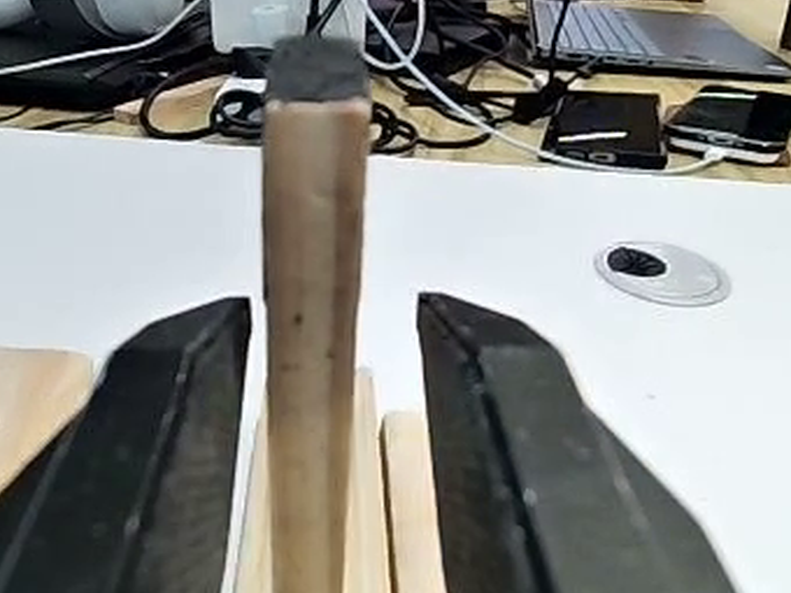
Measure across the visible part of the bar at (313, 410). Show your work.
Physical size ≈ 1.1 cm
Endpoints: (266, 408), (352, 413)
Size in the image = √((352 − 266)² + (413 − 408)²) = 86 px
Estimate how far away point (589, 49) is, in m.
0.709
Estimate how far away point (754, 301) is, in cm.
30.9
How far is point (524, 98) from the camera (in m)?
0.560
